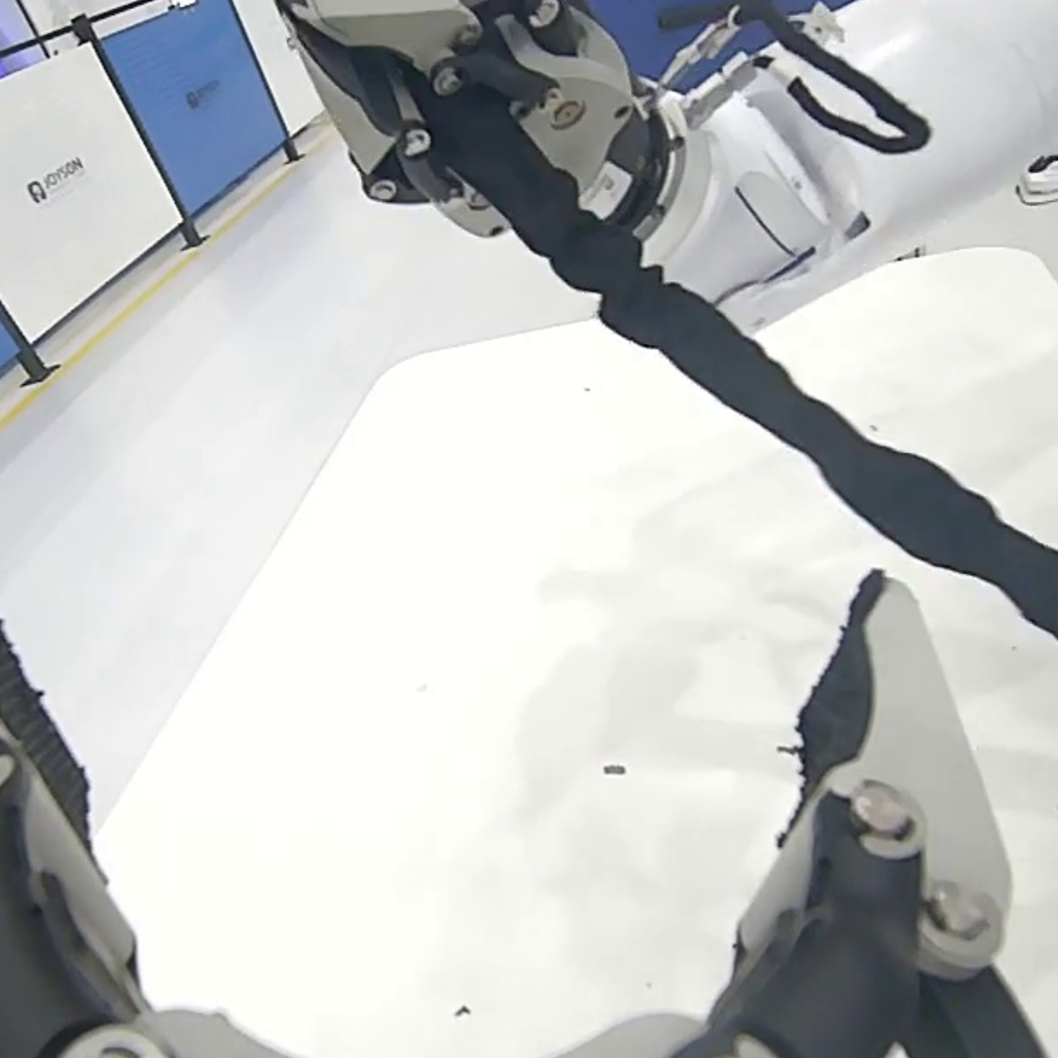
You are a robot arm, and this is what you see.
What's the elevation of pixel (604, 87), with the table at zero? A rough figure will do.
It's 29 cm up.
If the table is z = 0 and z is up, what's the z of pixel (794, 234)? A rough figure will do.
Its height is 19 cm.
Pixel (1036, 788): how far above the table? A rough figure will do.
Its height is 0 cm.
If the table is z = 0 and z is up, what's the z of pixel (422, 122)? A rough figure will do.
It's 30 cm up.
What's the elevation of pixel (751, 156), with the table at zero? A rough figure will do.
Its height is 23 cm.
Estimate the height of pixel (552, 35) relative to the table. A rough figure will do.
It's 31 cm up.
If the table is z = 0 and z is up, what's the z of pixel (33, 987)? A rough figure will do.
It's 29 cm up.
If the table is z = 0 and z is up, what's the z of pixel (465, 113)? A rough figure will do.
It's 30 cm up.
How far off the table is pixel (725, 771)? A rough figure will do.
Its height is 0 cm.
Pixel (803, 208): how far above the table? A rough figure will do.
Its height is 20 cm.
